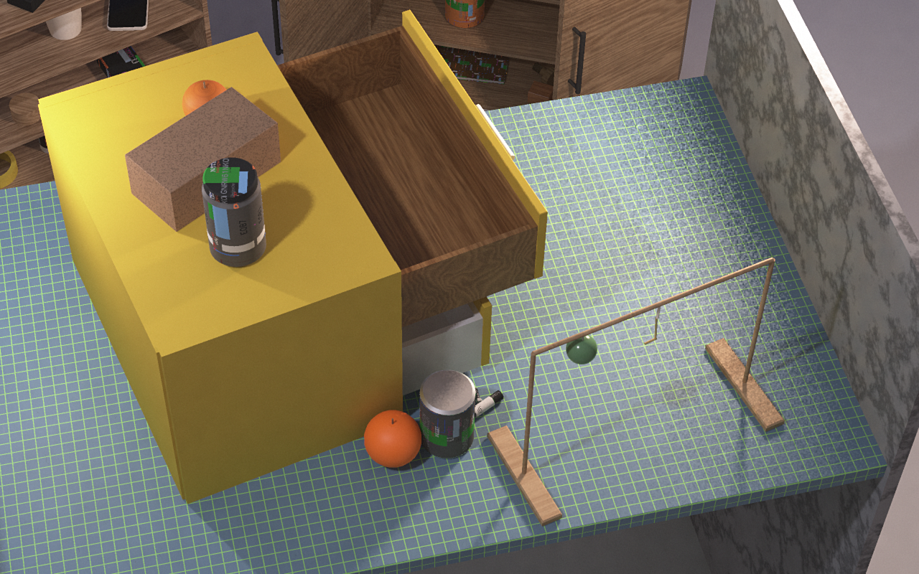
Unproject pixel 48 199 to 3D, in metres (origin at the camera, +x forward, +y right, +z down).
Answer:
(2.810, -0.621, -0.133)

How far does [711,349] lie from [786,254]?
22.9 centimetres

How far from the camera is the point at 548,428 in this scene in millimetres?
2559

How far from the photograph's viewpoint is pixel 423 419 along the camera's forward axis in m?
2.481

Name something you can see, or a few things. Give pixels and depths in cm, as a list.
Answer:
- ball (581, 350): 231.9 cm
- can (447, 413): 244.1 cm

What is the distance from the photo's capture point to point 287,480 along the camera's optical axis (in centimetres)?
249.8

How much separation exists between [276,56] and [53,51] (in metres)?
0.882

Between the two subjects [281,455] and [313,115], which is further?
[313,115]

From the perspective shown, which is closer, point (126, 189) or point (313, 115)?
point (126, 189)

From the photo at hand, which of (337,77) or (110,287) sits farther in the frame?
(337,77)

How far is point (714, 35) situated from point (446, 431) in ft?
2.814

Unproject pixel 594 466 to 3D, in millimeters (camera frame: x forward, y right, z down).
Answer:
(2520, 182, 244)

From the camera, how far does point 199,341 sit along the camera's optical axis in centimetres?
223.6

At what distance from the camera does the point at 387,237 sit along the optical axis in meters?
2.544

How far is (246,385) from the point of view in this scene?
2339mm

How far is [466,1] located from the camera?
4091 millimetres

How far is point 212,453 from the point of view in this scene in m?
2.413

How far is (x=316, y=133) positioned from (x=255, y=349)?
13.08 inches
